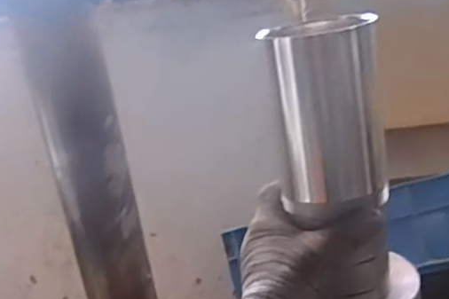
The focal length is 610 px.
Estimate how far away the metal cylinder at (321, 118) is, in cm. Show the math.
Opposite edges: (316, 20), (347, 212)
Physical span ≈ 16.0 cm
Span in the image = √((347 − 316)² + (212 − 20)²) = 194 px
Distance = focal length × physical span ÷ span in the image = 610 × 16.0 ÷ 194 = 50.3 cm
